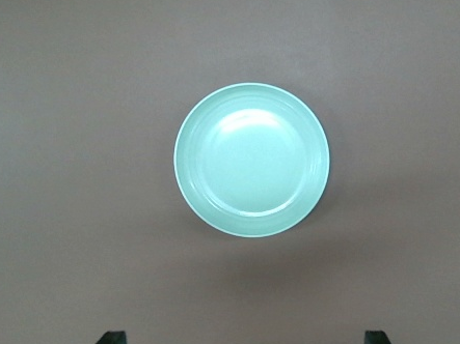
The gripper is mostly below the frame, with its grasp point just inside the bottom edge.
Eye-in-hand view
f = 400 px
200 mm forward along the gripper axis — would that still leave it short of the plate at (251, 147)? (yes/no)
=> Yes
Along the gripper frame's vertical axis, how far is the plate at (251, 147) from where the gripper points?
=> Up by 83 mm
